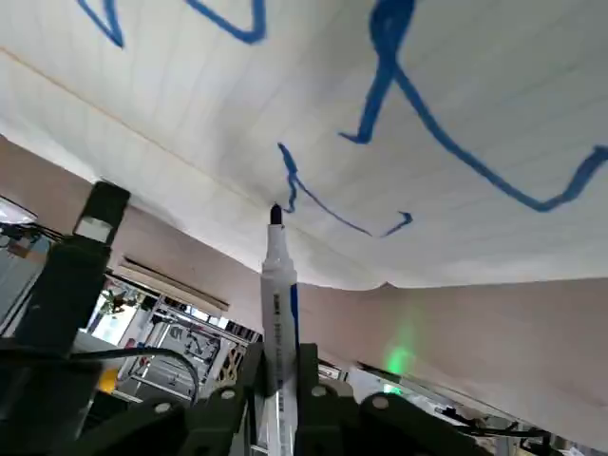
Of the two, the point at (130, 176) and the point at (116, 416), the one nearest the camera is the point at (116, 416).
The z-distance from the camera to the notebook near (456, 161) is 8 cm.
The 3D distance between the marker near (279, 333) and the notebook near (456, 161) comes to 9 cm.
